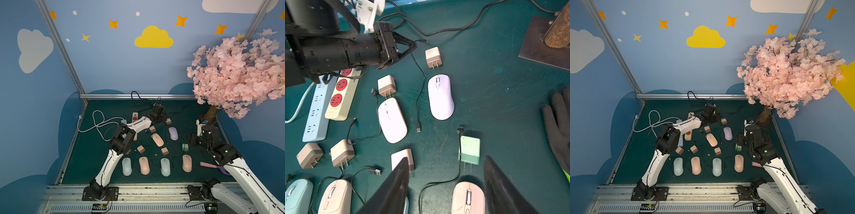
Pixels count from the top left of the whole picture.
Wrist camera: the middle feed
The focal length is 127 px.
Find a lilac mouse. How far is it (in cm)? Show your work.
Position in the image: (440, 97)
Endpoints: (436, 75), (444, 119)
Size in pixels = sqrt((444 - 436)**2 + (119 - 75)**2) = 45 px
True size ~ 11.4 cm
Distance = focal length * true size / size in pixels = 127 * 11.4 / 45 = 32.2 cm
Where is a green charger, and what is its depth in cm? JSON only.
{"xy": [469, 150], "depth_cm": 26.2}
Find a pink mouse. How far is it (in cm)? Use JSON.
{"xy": [468, 197], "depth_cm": 23.2}
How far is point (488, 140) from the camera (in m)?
0.28
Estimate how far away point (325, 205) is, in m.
0.27
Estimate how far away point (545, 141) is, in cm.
26.3
